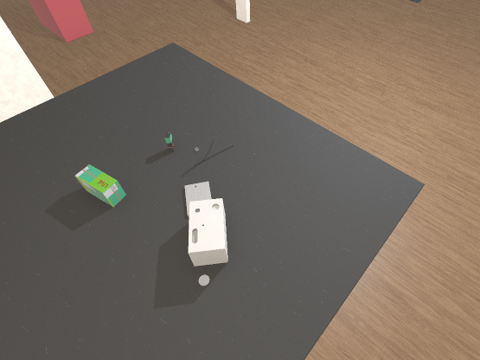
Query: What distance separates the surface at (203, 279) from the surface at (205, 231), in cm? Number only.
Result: 11.0
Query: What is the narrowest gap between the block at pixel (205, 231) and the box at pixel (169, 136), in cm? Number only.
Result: 24.4
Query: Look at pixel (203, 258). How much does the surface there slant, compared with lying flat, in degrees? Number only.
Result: 90
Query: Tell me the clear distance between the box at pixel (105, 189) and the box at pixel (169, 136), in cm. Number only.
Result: 17.9
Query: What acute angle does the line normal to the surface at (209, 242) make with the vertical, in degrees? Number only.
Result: 0
